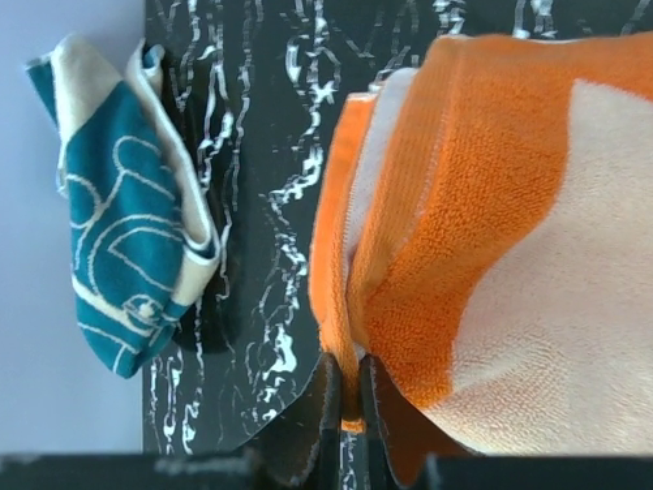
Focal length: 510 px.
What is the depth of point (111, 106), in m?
0.437
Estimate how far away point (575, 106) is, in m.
0.164
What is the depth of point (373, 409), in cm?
10.3
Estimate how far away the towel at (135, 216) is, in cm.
46.3
